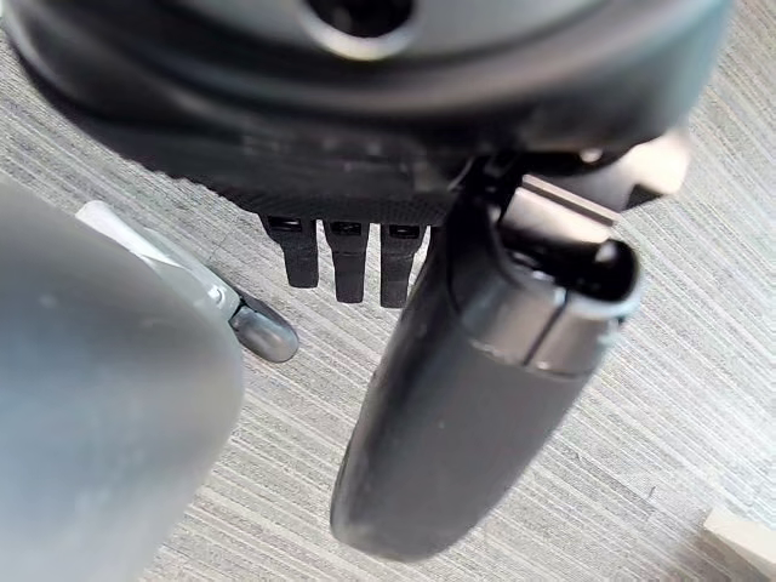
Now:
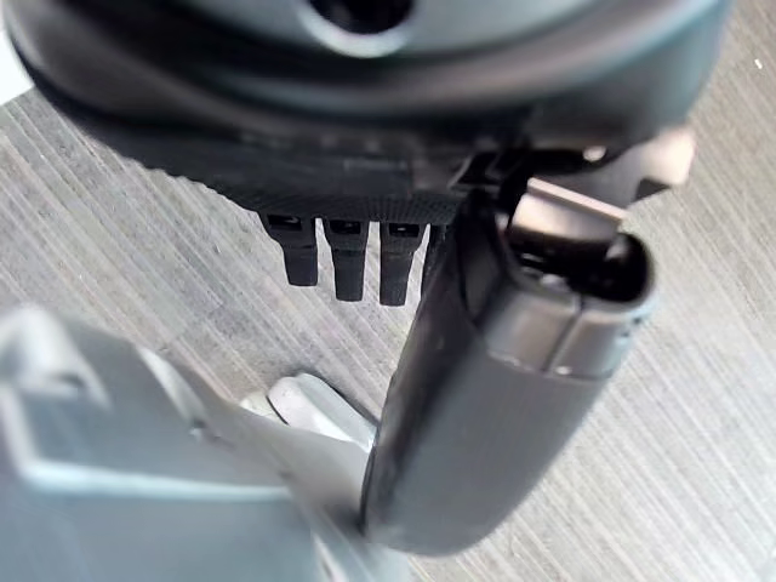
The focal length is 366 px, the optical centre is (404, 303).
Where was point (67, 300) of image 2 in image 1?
hidden
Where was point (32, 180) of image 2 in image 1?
out of view
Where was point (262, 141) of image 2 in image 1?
on the gripper
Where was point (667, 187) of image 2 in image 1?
on the gripper
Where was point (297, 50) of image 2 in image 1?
on the gripper
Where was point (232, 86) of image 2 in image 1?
on the gripper
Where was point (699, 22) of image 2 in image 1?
on the gripper
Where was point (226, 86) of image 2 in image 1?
on the gripper
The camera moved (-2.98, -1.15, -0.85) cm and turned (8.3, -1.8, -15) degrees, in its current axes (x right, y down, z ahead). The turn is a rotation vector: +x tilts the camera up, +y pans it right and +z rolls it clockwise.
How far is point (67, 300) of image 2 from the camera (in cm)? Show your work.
Match in image 1: hidden, so can't triangulate
Estimated depth ≈ 60.5 cm
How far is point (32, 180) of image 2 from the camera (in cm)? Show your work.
Match in image 1: out of view, so can't triangulate
Estimated depth ≈ 61.2 cm
